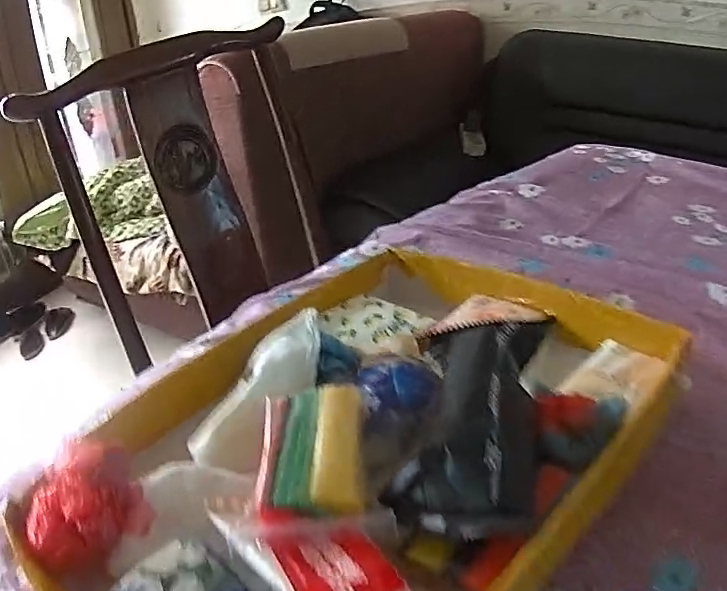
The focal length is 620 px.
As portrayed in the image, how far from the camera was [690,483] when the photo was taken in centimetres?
26.1

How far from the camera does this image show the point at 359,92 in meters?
1.563

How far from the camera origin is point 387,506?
0.240 m

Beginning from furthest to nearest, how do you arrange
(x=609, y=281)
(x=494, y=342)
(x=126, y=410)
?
(x=609, y=281) > (x=126, y=410) > (x=494, y=342)

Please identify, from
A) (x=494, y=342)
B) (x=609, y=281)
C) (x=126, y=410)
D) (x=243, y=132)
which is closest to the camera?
(x=494, y=342)

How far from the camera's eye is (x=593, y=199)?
0.616 meters

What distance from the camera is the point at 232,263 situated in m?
0.954

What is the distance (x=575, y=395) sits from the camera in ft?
0.918

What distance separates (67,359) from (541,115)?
1866 millimetres

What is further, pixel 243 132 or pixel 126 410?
pixel 243 132

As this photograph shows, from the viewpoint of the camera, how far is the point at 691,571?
21.6cm

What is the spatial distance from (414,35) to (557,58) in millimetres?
411

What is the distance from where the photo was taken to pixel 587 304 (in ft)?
1.177

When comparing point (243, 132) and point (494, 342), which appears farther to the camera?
point (243, 132)

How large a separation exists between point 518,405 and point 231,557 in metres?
0.142

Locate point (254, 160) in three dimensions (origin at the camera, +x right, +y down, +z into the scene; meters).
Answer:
(-0.254, -0.319, 1.396)

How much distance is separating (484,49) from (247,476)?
1.948m

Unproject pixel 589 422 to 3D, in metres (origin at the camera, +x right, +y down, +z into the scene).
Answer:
(0.104, 0.057, 0.266)

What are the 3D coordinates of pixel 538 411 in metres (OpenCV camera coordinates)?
(0.082, 0.053, 0.276)

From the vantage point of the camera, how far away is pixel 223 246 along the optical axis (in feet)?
3.100

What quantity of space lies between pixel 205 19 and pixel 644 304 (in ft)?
9.605

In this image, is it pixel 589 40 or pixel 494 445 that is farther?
pixel 589 40

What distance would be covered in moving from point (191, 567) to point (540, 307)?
26.3 cm
